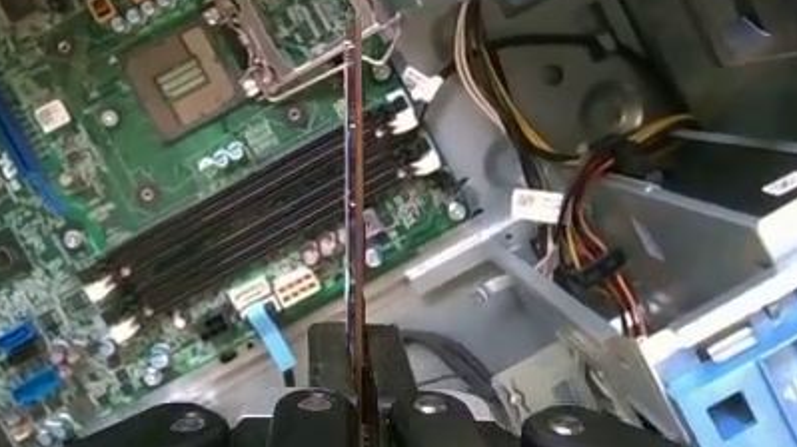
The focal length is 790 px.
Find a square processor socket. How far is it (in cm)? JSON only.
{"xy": [184, 86], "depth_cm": 35.1}
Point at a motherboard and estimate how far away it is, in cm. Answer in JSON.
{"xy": [64, 86], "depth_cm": 35.0}
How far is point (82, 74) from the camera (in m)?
0.35
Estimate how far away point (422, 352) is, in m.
0.38
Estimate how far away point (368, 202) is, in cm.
35.4
